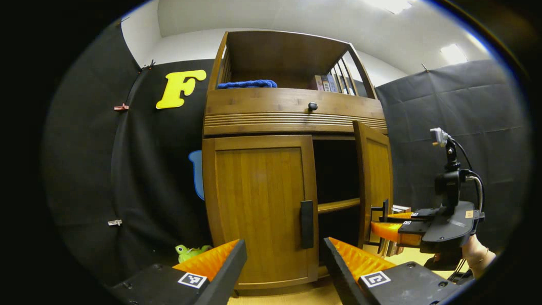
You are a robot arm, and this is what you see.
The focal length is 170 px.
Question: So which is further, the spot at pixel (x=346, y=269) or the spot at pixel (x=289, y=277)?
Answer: The spot at pixel (x=289, y=277) is more distant.

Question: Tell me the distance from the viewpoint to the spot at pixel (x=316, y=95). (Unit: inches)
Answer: Maybe 17.8 in.

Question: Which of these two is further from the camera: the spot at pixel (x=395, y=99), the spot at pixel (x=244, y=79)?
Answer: I think the spot at pixel (x=395, y=99).

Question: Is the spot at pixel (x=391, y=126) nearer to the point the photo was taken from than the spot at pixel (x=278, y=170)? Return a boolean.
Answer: False

